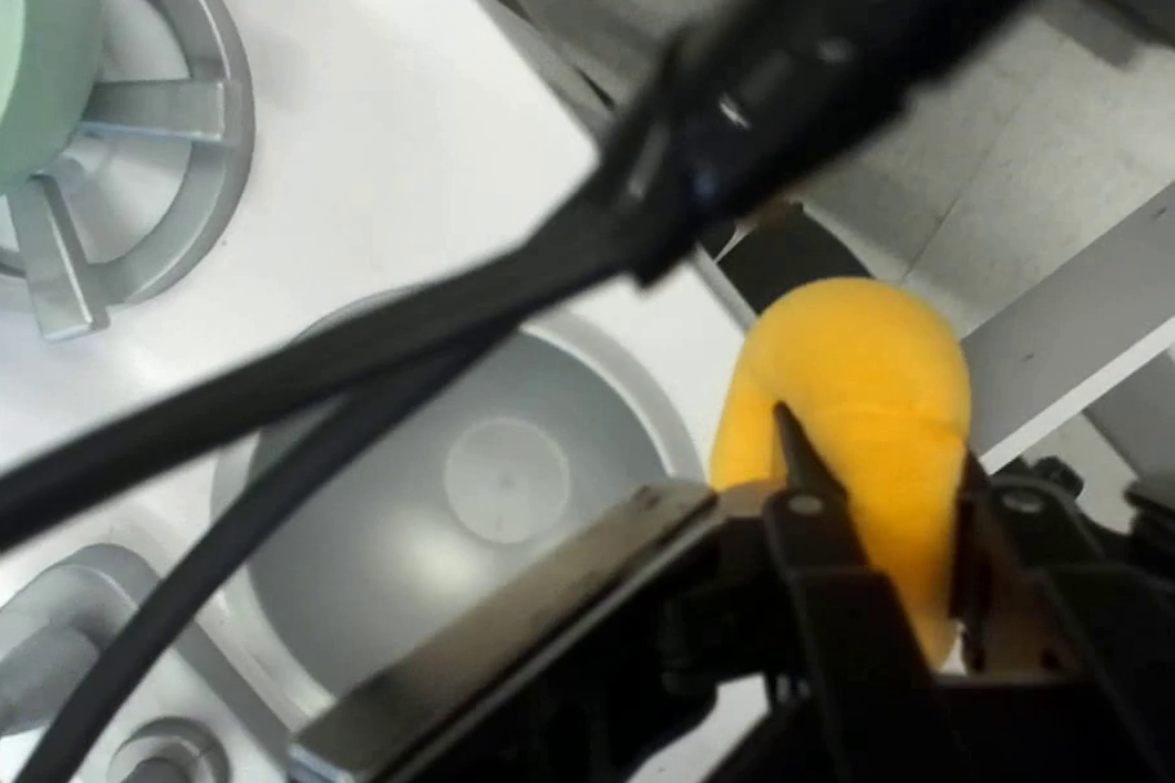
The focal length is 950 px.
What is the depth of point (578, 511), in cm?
33.0
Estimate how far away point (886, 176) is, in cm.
117.3
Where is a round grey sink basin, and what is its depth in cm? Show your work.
Position in the image: (539, 441)
Edges: (259, 619), (649, 379)
Span in pixels = sqrt((649 - 259)^2 + (619 - 379)^2) = 458 px
Actual span: about 15.7 cm
Distance = focal length * actual span / span in pixels = 950 * 15.7 / 458 = 32.6 cm
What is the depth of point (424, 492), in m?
0.332
